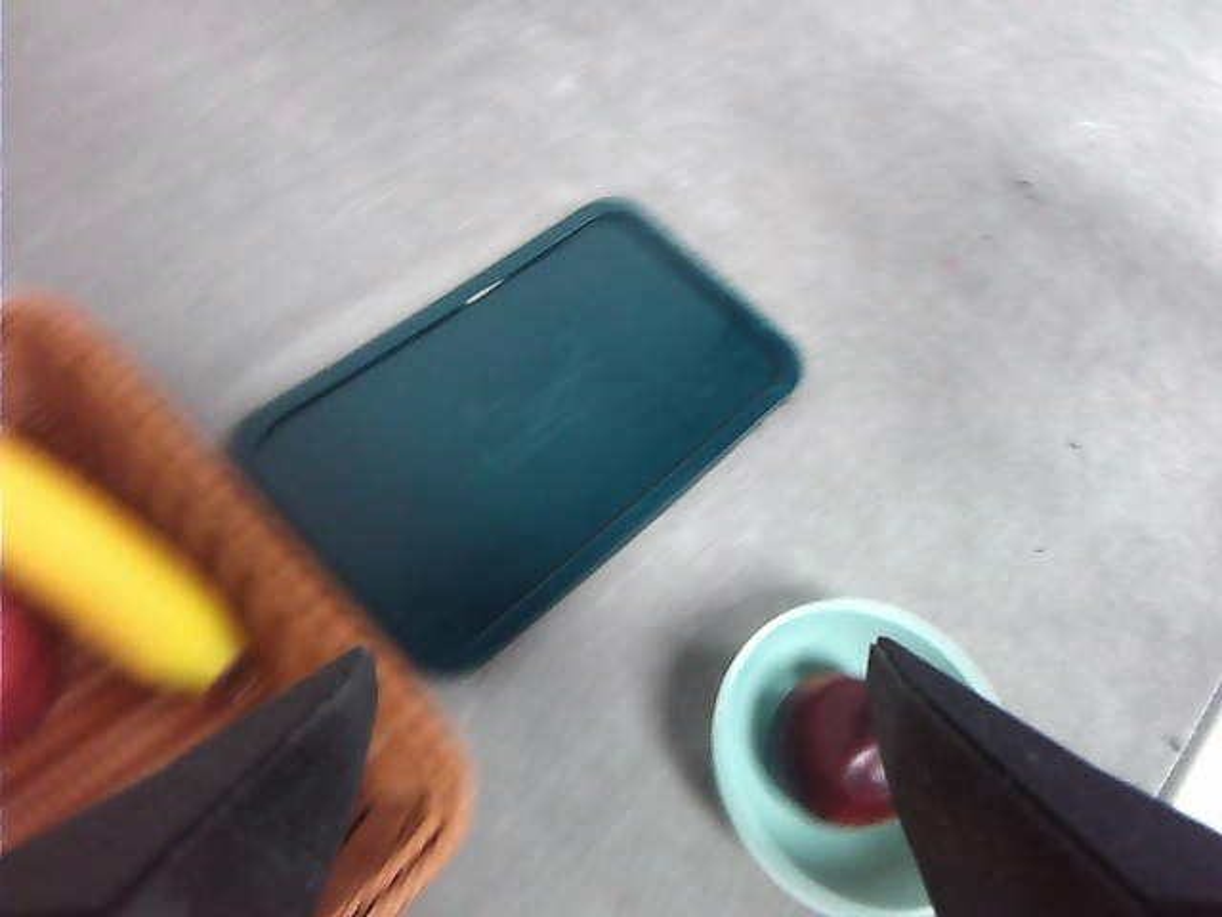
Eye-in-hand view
**Question:** If the image were mistakenly rotated a full 360 degrees, which side of centre would the plum located at (842, 749) land on, left or right?
**Answer:** right

**Question:** Looking from the camera, where would a wedge on the plum located at (842, 749) stop it from drifting sideways into the banana located at (115, 574), right or left?
**Answer:** left

**Question:** Which way should the wrist camera pan, left or right, to bring the basket located at (115, 629) to the middle of the image?
**Answer:** left

**Question:** When the banana located at (115, 574) is dragged toward the photo's centre, which side of it trails, right or left?
**Answer:** left

